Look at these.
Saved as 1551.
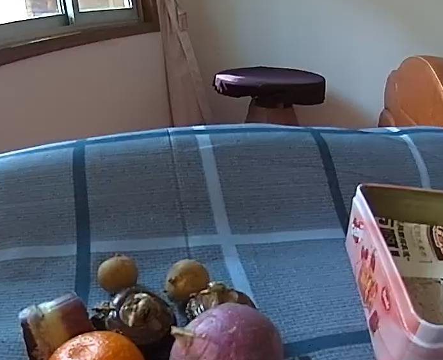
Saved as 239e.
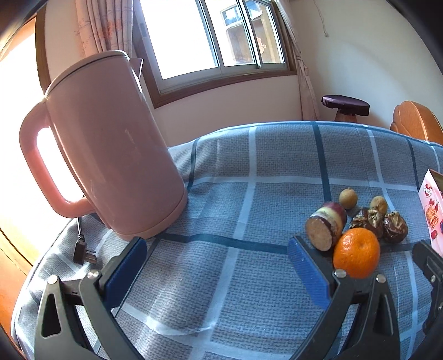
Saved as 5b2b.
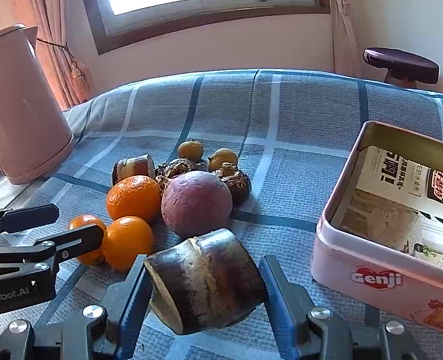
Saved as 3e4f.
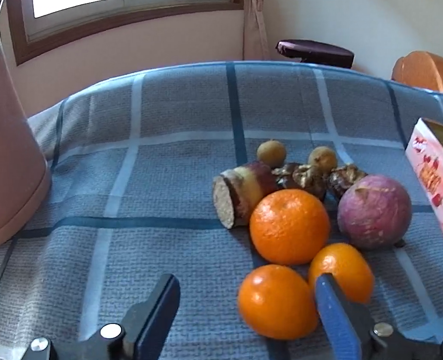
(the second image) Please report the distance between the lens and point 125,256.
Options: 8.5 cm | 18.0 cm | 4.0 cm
8.5 cm
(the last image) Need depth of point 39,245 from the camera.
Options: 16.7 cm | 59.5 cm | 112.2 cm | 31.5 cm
16.7 cm
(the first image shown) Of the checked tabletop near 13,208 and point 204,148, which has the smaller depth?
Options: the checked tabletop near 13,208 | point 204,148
the checked tabletop near 13,208
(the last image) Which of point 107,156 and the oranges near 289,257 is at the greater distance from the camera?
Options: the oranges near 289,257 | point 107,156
point 107,156
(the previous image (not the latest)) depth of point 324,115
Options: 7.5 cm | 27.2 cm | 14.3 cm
27.2 cm
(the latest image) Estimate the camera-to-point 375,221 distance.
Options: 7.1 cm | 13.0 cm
13.0 cm
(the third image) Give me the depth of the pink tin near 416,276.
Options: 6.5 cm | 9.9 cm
9.9 cm
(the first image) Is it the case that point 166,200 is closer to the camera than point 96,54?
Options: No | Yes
Yes
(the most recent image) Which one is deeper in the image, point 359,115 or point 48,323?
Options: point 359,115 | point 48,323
point 359,115
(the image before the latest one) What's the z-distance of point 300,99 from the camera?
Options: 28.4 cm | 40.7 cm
28.4 cm
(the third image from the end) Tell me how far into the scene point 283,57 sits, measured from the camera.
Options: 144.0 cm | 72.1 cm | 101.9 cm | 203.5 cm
144.0 cm
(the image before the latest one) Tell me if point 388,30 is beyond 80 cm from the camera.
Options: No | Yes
Yes
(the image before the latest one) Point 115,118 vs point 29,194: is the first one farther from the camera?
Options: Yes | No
Yes
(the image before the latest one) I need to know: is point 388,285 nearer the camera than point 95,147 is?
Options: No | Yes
Yes
